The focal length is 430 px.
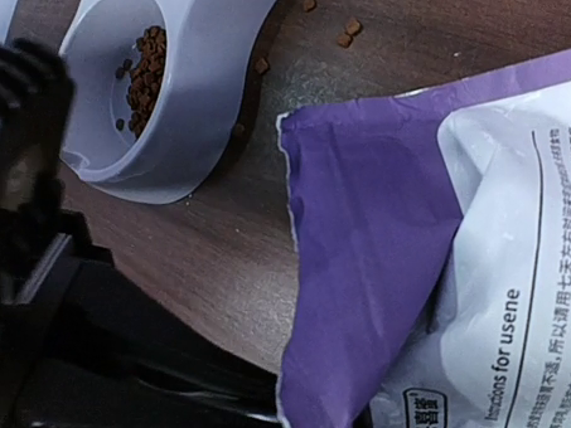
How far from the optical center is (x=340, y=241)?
9.1 cm

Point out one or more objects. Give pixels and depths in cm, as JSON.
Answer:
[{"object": "white double pet bowl", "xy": [211, 18], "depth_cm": 22.2}]

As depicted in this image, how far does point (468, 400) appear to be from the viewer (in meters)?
0.076

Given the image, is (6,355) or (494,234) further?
(6,355)

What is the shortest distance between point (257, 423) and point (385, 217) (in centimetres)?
6.9

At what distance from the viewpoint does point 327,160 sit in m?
0.110

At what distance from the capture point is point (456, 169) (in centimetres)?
10.4

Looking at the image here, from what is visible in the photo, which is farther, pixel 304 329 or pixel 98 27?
pixel 98 27

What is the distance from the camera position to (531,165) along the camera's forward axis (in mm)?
83

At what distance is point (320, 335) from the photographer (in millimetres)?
75

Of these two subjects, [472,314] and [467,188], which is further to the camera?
[467,188]

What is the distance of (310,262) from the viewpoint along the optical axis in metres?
0.089

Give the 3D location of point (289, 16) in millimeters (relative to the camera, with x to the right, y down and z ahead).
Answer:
(1, -119, 241)

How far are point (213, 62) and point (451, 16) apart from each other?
0.135 metres

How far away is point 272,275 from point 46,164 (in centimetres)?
18.4

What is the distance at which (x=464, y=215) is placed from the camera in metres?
0.086

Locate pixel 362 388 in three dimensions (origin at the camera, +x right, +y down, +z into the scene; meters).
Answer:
(0.012, 0.029, 0.067)

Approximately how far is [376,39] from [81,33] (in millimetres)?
212
